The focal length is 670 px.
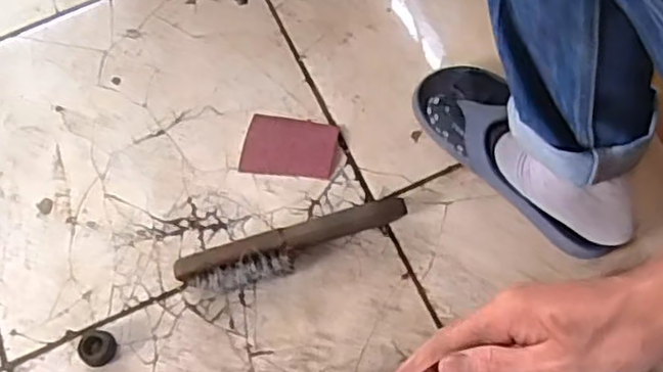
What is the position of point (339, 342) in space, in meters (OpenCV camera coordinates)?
(0.007, 0.152, 0.652)

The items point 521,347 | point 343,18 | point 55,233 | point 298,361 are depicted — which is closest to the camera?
point 521,347

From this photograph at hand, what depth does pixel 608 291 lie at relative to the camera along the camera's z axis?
34.4cm

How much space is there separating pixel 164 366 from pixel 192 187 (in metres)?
0.190

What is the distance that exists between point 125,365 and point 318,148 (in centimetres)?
29.6

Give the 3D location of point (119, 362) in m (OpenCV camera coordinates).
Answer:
(-0.208, 0.173, 0.660)

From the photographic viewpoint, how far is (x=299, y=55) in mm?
788

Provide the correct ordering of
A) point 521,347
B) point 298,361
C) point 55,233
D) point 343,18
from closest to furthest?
point 521,347 → point 298,361 → point 55,233 → point 343,18

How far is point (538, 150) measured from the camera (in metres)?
0.537

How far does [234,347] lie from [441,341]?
1.106 feet

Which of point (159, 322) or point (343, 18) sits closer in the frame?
point (159, 322)

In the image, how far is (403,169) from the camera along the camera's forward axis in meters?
0.724

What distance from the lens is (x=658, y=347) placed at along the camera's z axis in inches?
12.97

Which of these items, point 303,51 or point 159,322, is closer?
point 159,322

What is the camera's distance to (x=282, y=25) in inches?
31.77

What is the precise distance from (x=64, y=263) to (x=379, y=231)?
0.331 metres

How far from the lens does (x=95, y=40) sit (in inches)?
32.15

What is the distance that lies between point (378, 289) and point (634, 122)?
0.290 metres

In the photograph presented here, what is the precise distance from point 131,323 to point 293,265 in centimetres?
17.3

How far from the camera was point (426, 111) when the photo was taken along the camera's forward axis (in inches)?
27.95

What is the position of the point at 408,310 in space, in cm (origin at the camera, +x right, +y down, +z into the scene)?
(7.6, 12.2, 66.0)

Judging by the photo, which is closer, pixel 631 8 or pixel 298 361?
pixel 631 8

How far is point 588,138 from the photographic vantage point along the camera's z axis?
504 mm
